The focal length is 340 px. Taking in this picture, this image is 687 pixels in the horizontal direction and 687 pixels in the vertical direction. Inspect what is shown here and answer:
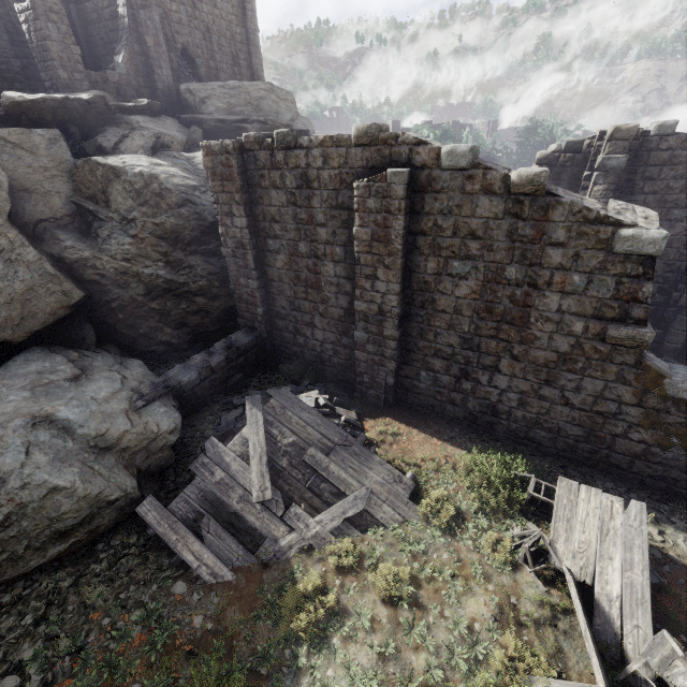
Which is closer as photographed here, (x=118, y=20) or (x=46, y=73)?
(x=46, y=73)

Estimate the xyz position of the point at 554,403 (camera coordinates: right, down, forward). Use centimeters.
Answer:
(525, 148, 855)

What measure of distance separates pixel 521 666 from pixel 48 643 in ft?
24.3

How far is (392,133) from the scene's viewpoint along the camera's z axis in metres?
7.59

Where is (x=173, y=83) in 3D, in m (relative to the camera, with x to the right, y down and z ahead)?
(-10.05, -15.37, 20.28)

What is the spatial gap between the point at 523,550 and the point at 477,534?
3.02 feet

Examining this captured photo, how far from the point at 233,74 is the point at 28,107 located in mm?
16965

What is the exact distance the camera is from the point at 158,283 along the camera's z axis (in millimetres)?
12211

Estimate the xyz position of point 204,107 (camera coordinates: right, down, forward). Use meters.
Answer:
(-7.93, -13.44, 19.59)

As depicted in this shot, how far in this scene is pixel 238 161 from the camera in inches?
380

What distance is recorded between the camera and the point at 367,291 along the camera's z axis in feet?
30.5

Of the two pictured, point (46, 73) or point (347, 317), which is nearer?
point (347, 317)

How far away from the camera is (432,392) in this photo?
10250 millimetres

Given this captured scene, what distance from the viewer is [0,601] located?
19.5ft

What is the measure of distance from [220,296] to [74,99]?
9.57m

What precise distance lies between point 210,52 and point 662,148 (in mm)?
25733

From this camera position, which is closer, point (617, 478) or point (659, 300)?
point (617, 478)

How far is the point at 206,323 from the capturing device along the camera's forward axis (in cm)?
1348

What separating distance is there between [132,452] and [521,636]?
8527mm

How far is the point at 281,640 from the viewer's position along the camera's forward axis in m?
5.50

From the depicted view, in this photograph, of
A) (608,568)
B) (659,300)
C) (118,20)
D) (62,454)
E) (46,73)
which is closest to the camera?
(608,568)

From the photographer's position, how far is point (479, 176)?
7.15 m

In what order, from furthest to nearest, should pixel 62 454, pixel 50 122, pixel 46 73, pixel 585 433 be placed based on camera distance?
pixel 46 73
pixel 50 122
pixel 585 433
pixel 62 454
